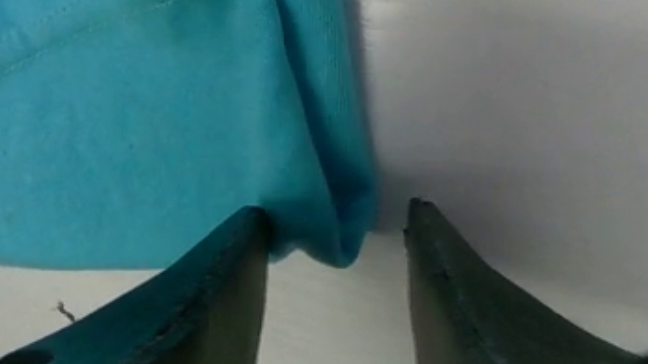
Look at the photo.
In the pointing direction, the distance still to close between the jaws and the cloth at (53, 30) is 3 centimetres.
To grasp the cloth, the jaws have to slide left.
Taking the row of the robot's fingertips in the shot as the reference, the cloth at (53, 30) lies above it.
